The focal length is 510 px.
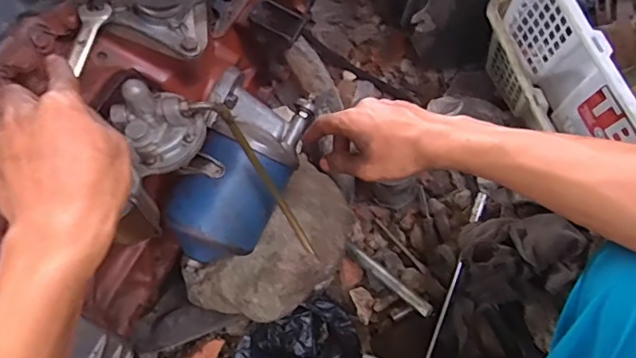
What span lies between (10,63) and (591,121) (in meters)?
0.60

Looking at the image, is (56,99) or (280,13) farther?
(280,13)

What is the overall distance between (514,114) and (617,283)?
0.49m

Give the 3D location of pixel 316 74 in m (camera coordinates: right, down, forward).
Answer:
(0.001, -0.168, 0.825)

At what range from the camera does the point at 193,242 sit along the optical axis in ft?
1.85

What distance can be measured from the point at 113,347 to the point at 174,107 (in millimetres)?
291

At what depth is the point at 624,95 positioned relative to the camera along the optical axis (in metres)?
0.52

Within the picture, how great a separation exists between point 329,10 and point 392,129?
0.65m

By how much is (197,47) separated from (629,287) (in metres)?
0.40

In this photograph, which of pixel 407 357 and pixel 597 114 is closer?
pixel 597 114

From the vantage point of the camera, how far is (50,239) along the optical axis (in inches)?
11.44

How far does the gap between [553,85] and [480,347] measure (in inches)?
15.08

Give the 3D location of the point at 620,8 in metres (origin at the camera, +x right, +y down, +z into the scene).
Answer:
(0.392, -0.221, 0.629)

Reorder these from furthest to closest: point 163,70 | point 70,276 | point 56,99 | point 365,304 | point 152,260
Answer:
point 365,304
point 152,260
point 163,70
point 56,99
point 70,276

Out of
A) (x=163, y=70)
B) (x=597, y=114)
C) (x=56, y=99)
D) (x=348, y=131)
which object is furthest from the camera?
(x=597, y=114)

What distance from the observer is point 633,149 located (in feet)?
1.08

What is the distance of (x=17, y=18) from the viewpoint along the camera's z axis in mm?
436

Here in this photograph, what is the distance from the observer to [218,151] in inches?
21.52

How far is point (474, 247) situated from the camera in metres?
0.70

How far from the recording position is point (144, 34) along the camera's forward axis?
0.48m

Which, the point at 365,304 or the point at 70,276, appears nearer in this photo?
the point at 70,276

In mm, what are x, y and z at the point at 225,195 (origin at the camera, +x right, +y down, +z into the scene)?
(-96, 18, 552)

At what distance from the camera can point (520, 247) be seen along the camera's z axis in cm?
70.1
